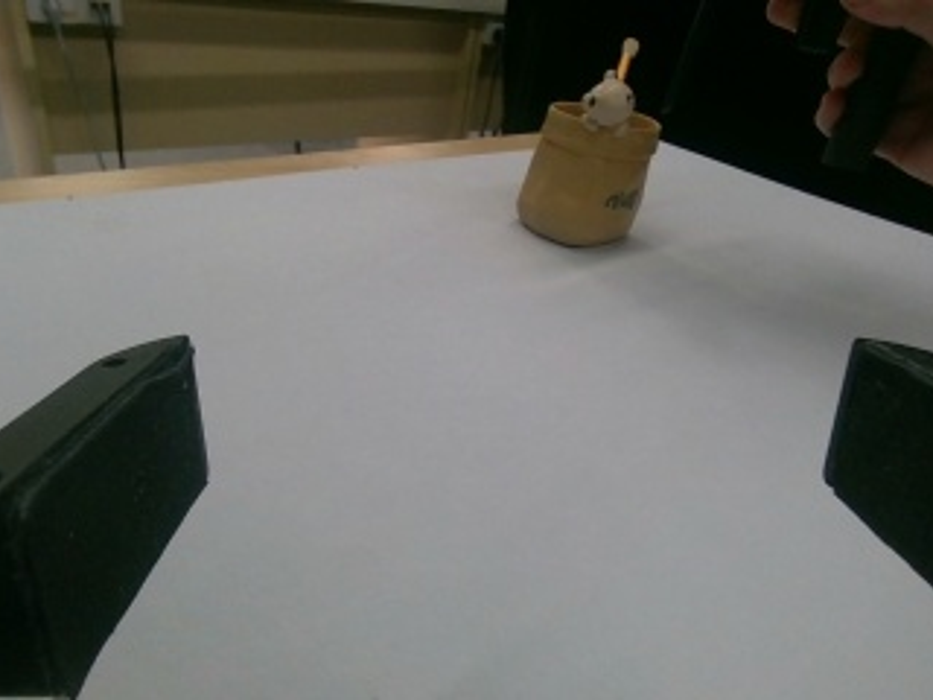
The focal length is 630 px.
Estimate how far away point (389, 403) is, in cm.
25.0
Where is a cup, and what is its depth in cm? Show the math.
Position in the image: (587, 182)
Endpoints: (567, 242), (600, 127)
Size in the image = √((600 − 567)² + (242 − 127)²) = 120 px
Real size ≈ 7.2 cm
Depth = focal length × real size / size in the image = 630 × 7.2 / 120 = 37.8 cm
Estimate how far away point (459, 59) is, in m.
1.876
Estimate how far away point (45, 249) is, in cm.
31.4
